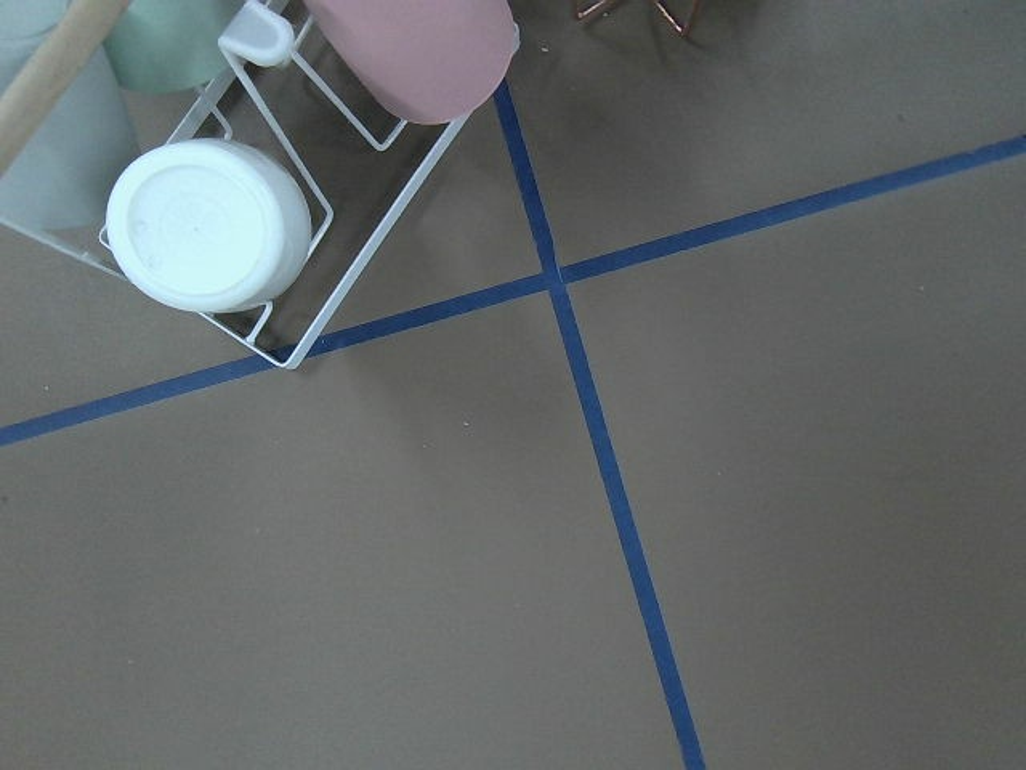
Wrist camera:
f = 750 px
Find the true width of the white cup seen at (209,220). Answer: 7.6 centimetres.
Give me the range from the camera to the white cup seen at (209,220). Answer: 25.3 centimetres.
